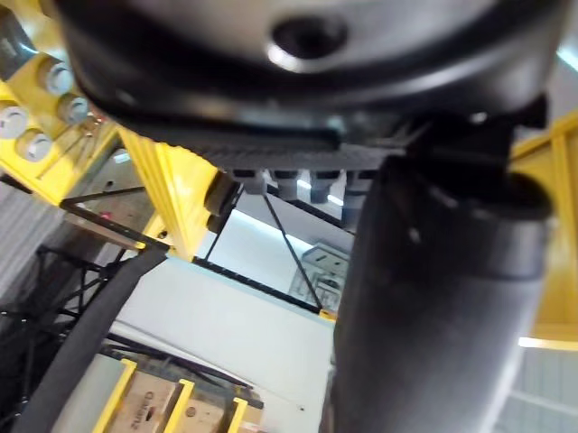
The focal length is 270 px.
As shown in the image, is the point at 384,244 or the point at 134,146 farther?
the point at 134,146

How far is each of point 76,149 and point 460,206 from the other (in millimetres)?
1302

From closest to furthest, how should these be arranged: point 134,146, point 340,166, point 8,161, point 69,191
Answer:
1. point 340,166
2. point 134,146
3. point 8,161
4. point 69,191

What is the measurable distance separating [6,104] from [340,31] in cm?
101.5

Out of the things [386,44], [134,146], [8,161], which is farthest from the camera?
[8,161]

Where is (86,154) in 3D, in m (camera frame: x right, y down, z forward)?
(-0.845, -0.304, 1.051)

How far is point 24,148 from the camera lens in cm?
75.0

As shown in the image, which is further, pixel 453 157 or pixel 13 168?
pixel 13 168

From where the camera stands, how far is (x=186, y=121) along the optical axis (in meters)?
0.050

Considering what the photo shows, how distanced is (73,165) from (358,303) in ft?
4.348

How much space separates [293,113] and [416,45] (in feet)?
0.069

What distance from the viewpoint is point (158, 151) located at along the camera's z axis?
12.60 inches

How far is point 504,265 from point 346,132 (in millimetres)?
34

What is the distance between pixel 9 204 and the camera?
1.067 m

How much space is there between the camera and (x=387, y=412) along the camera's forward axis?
2.11 inches

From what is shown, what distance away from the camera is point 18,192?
42.81 inches

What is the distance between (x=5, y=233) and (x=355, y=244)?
5.381 feet

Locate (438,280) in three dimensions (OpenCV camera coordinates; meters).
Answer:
(0.023, 0.008, 0.045)

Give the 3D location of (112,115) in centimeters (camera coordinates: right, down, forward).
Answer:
(-3.6, -2.2, 5.0)

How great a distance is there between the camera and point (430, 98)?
43 millimetres

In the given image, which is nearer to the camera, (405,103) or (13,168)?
(405,103)

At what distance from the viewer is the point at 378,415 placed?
0.180 feet

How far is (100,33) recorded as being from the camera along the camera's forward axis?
39 millimetres
